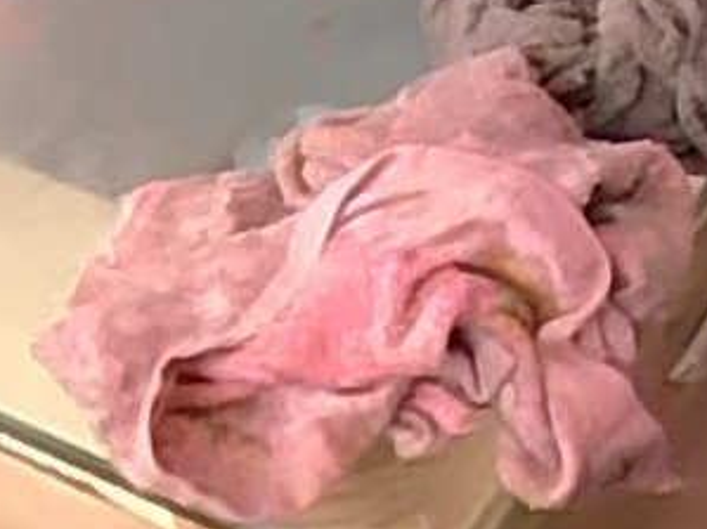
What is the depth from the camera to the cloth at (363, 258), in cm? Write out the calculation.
Opposite edges: (73, 287), (678, 287)
Actual size across the view ≈ 19.5 cm
Size in the image = 678 - 73 = 605 px
Focal length ≈ 1550 px
Distance = focal length * actual size / size in the image = 1550 * 19.5 / 605 = 50.0 cm
